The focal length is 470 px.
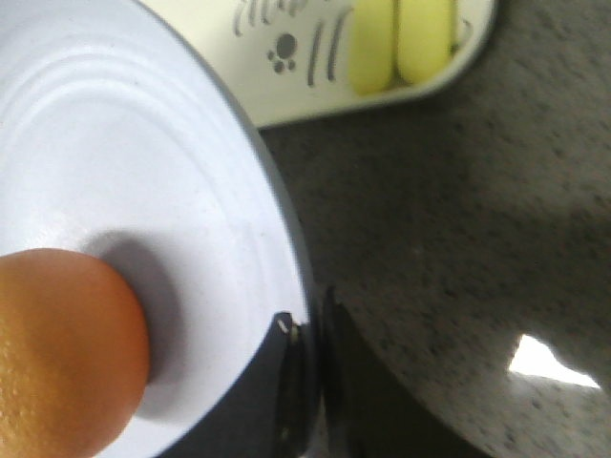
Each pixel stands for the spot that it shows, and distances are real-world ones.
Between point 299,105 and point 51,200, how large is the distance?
0.120 m

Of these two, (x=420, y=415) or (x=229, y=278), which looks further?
(x=229, y=278)

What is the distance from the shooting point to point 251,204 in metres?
0.130

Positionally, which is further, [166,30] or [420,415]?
[166,30]

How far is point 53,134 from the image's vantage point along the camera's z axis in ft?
0.578

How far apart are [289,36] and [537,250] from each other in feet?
0.514

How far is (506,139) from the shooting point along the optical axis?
0.179m

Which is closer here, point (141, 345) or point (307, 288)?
point (307, 288)

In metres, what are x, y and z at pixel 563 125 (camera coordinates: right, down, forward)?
(0.092, -0.033, 0.167)

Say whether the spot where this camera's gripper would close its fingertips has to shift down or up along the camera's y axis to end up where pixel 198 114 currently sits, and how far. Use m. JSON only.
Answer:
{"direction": "up", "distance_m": 0.061}

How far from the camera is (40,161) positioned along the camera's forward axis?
183 millimetres

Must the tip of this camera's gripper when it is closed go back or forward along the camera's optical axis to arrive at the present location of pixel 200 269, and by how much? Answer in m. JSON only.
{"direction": "forward", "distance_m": 0.031}

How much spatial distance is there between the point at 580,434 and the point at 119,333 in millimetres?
157

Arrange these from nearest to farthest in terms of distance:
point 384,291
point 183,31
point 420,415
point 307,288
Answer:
point 420,415 → point 307,288 → point 384,291 → point 183,31

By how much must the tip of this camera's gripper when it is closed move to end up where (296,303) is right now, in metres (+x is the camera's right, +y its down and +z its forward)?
(-0.004, -0.013, -0.013)

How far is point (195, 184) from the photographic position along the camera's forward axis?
0.145 meters

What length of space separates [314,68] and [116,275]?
0.136 meters

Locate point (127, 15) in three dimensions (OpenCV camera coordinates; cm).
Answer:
(-4.9, -5.7, 13.3)

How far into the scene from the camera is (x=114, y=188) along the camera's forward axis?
6.48 inches

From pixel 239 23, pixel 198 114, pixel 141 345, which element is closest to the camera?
pixel 198 114

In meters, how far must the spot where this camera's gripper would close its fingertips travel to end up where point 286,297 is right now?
0.015

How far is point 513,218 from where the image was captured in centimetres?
17.7

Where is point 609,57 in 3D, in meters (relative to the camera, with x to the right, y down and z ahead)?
(0.103, -0.054, 0.158)

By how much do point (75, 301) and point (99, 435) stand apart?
0.039m

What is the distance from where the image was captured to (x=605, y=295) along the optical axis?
15.7 centimetres

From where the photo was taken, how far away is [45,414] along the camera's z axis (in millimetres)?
128

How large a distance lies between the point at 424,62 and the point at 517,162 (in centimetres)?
5.4
